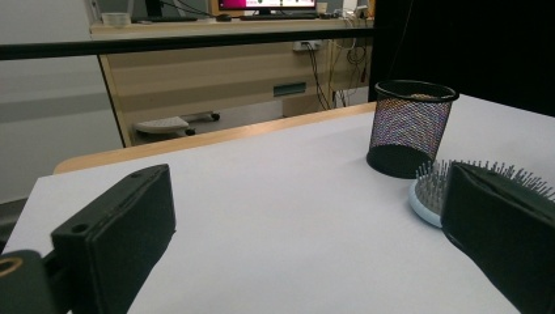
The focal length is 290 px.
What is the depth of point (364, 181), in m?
0.334
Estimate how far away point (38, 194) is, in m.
0.313
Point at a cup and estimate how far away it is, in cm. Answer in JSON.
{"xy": [412, 107], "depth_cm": 29.9}
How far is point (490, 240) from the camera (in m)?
0.072
